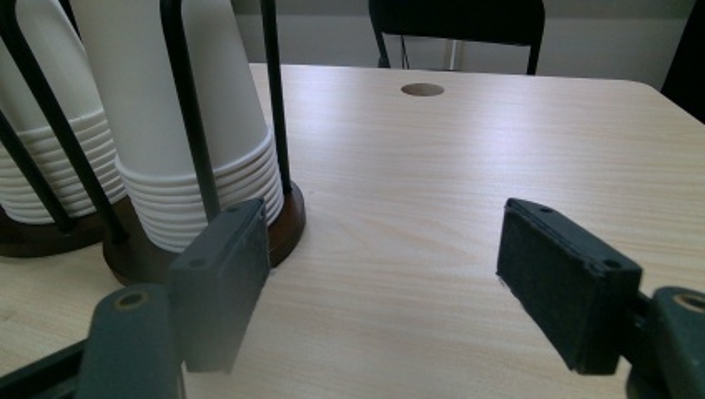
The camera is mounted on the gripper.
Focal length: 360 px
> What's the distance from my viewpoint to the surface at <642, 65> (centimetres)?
The camera is 128.8 cm from the surface at <642, 65>.
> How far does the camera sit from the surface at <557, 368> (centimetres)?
Around 13.6 cm.
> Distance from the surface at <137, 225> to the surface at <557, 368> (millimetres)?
213 mm or so.
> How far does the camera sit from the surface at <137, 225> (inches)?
Estimated at 7.8 in.
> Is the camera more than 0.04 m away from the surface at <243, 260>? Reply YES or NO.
YES
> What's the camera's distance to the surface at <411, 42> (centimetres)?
Somewhere near 145.8 cm.
